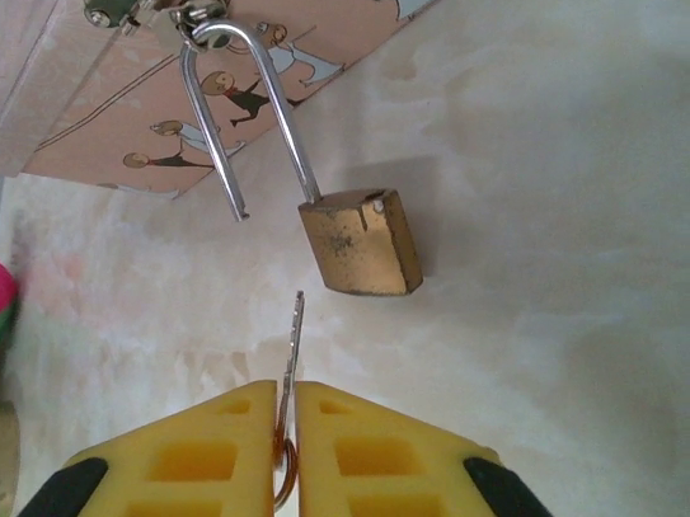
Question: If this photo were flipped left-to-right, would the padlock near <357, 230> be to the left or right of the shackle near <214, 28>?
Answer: left

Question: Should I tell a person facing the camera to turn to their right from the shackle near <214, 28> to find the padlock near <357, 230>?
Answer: no

